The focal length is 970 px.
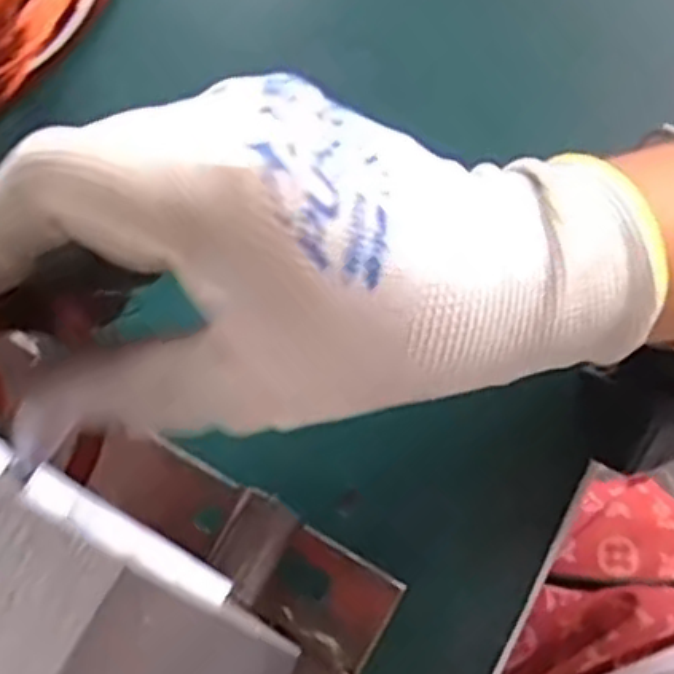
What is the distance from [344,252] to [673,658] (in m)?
0.297

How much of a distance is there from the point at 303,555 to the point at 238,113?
0.147 meters

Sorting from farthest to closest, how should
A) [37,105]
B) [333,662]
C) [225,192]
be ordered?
[37,105], [333,662], [225,192]

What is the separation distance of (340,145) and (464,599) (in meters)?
0.176

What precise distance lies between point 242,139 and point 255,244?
22 millimetres

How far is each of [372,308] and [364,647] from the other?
0.131 metres

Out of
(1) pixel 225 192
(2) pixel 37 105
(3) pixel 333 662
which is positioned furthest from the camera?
(2) pixel 37 105

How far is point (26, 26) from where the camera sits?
37.3 centimetres

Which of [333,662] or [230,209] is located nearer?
[230,209]

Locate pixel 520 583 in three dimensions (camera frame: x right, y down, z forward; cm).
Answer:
(6.0, 8.1, 32.1)

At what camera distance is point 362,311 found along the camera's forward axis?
0.665 ft

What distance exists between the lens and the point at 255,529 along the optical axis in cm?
27.9

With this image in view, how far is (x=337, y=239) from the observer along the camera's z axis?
19.6 centimetres

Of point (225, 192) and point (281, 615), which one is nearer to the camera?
point (225, 192)

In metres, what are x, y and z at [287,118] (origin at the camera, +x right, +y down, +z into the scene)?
(-0.010, -0.045, 0.198)

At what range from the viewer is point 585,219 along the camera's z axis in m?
0.231

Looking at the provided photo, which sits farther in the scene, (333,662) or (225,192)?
(333,662)

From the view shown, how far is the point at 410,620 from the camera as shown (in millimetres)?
320

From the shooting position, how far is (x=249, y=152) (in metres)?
0.189

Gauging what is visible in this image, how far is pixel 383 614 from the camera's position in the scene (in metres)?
0.292

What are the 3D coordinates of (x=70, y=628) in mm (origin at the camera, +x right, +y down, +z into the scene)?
(-41, 45, 148)

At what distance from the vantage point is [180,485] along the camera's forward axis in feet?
0.951

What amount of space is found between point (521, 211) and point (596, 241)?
19 mm
